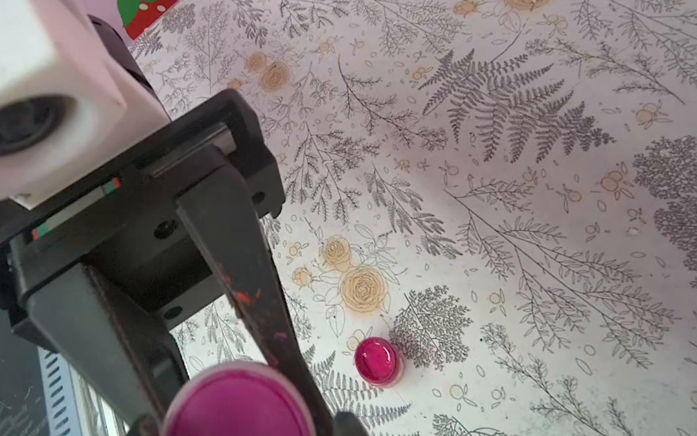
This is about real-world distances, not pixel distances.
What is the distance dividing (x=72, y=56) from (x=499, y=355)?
361 mm

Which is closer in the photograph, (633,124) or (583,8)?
(633,124)

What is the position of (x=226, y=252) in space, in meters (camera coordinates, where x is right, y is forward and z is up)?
(-0.034, 0.116, -0.009)

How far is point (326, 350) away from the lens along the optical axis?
1.278 feet

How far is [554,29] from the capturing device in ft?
1.474

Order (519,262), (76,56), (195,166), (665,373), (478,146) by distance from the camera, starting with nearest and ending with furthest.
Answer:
(76,56) < (195,166) < (665,373) < (519,262) < (478,146)

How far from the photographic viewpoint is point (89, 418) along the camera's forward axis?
0.408 metres

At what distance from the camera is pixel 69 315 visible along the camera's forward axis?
10.6cm

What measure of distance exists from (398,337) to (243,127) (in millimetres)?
277

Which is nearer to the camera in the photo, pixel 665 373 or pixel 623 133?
pixel 665 373

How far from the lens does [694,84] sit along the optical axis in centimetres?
40.5

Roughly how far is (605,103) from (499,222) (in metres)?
0.126

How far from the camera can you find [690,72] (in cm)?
40.9

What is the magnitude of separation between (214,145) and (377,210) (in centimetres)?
30.6

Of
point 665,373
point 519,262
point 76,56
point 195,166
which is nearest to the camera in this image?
point 76,56

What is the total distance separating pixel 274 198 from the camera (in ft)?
0.548

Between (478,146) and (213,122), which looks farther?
(478,146)

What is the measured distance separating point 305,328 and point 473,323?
13.6 cm

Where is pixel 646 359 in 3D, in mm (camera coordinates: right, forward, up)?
(187, 347, -85)

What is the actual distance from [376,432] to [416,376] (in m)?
0.051

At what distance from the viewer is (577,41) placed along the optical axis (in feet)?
1.440

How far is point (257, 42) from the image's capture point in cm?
54.2

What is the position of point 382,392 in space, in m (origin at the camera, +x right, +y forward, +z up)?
(0.022, 0.370, -0.129)
